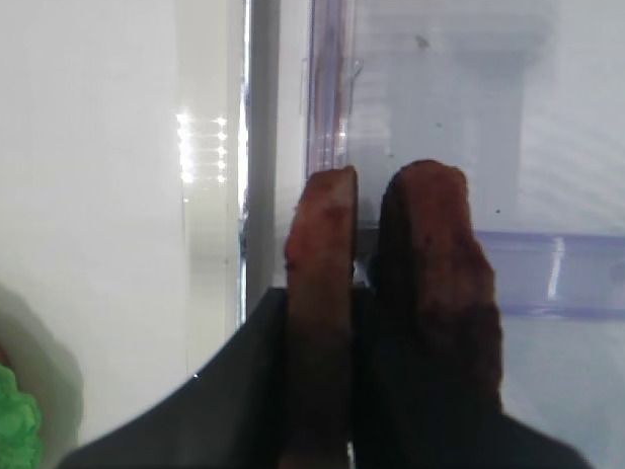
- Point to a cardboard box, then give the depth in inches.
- no cardboard box visible
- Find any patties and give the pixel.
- x=432, y=256
